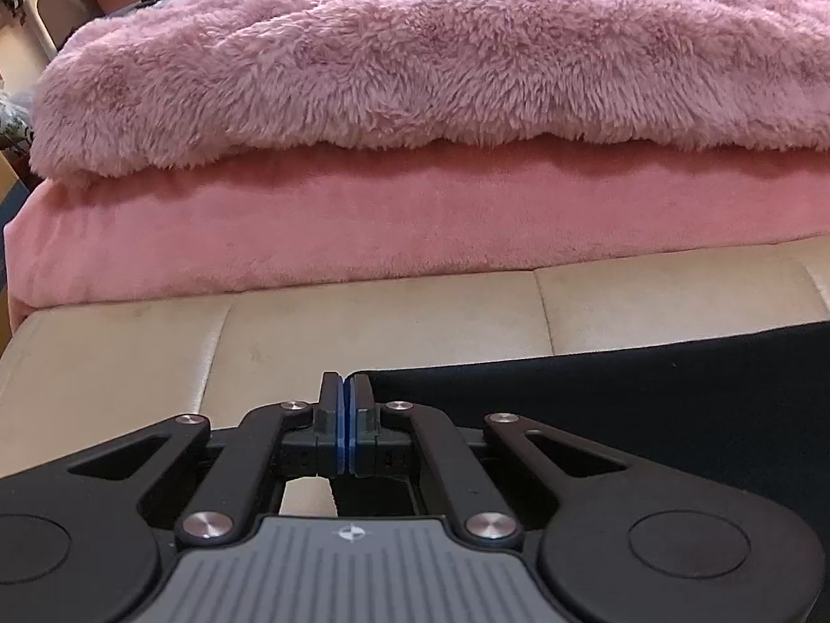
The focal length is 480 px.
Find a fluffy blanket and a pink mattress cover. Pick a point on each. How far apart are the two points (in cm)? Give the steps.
Fluffy blanket: pixel (494, 8), depth ~ 26.9 cm
Pink mattress cover: pixel (310, 215), depth ~ 32.1 cm
Gap in the image plane ~ 17.9 cm
Depth gap = 32.1 - 26.9 = 5.2 cm
Total distance = sqrt(gap in the image plane**2 + depth gap**2) = sqrt(17.9**2 + 5.2**2) = 18.6 cm
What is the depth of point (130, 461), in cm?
7.8
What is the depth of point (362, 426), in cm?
10.6
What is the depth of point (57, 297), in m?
0.363
